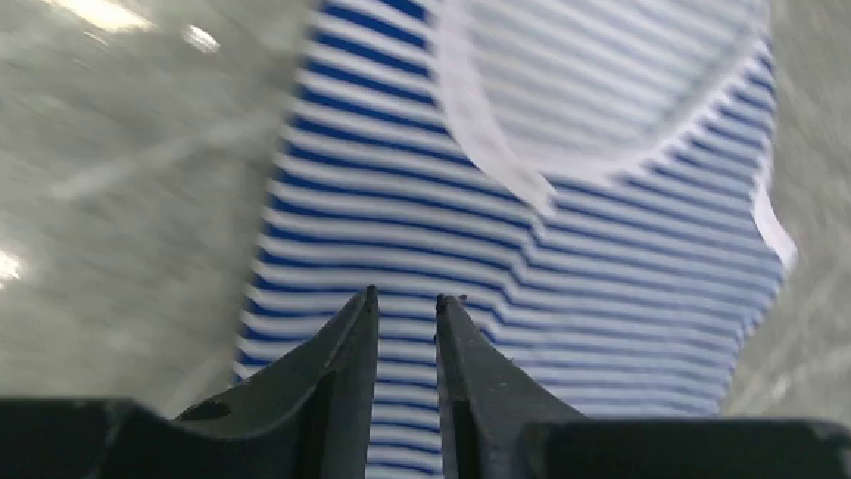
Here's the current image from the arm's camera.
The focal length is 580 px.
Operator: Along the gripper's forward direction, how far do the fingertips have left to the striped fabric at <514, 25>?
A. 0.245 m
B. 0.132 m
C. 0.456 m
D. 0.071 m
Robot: B. 0.132 m
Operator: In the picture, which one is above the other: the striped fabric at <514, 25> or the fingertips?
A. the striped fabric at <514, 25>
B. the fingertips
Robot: A. the striped fabric at <514, 25>
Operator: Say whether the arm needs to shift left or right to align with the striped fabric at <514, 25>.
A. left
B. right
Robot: B. right
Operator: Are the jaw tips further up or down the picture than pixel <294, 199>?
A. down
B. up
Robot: A. down
